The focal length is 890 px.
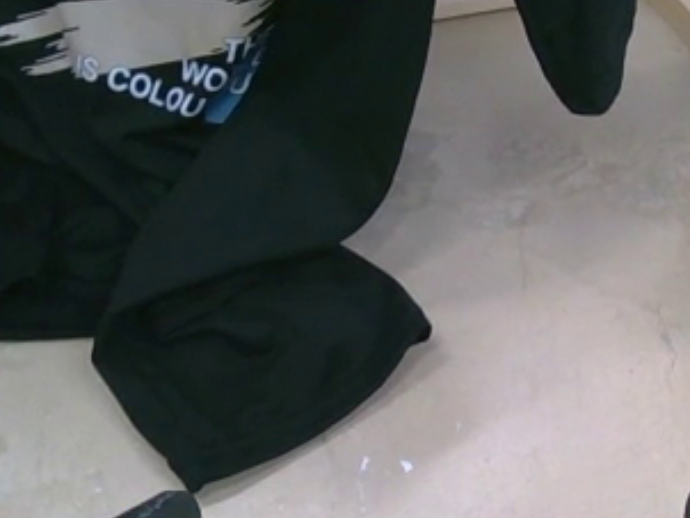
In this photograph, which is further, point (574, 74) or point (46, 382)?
point (46, 382)

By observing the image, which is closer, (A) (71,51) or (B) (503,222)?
(A) (71,51)

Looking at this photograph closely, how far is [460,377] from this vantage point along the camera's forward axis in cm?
49.5

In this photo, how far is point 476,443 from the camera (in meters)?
0.47

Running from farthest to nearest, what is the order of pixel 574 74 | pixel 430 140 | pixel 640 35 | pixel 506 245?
pixel 640 35 → pixel 430 140 → pixel 506 245 → pixel 574 74

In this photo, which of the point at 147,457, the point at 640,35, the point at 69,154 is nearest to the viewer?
the point at 147,457

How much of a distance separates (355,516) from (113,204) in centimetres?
21.9

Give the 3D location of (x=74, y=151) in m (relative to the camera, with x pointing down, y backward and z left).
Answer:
(-0.057, -0.522, 0.145)

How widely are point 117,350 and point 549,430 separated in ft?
0.76

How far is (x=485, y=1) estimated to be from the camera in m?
0.69

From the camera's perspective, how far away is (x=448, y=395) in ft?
1.60

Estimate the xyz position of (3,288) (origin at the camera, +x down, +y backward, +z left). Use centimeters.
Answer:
(1.7, -48.3, 17.1)

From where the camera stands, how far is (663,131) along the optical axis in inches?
25.36

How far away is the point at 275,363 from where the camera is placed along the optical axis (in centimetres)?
47.3

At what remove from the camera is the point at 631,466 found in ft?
1.54

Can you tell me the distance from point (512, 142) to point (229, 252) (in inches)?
9.56

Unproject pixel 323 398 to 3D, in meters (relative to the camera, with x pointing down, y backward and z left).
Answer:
(0.073, -0.466, 0.011)

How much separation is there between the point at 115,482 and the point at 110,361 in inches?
2.39

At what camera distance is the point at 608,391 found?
49.9 cm

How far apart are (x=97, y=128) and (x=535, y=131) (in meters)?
0.29

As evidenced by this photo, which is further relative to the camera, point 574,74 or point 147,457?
point 147,457

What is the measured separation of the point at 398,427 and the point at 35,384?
0.18 m

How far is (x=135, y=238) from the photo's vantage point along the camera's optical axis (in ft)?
1.69
